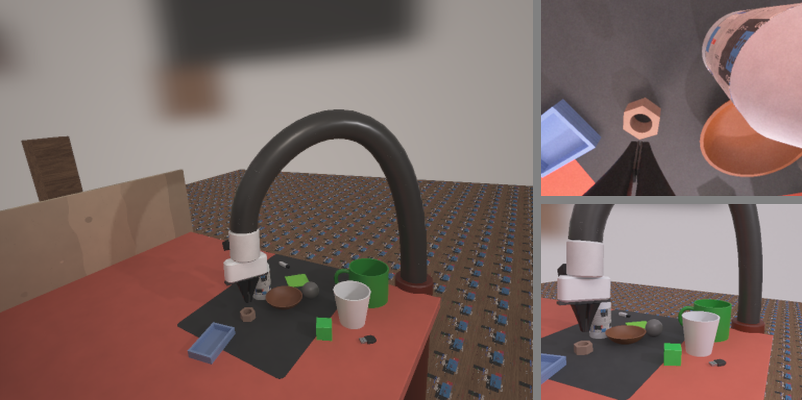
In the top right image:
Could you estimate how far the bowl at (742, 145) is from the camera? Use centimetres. About 17.4 centimetres
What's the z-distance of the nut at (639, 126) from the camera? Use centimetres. About 15.8 centimetres
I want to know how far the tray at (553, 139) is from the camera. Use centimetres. About 17.1 centimetres
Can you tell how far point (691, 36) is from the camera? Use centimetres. About 13.2 centimetres
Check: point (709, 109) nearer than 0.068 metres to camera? No
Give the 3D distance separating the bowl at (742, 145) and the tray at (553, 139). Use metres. About 0.205 metres
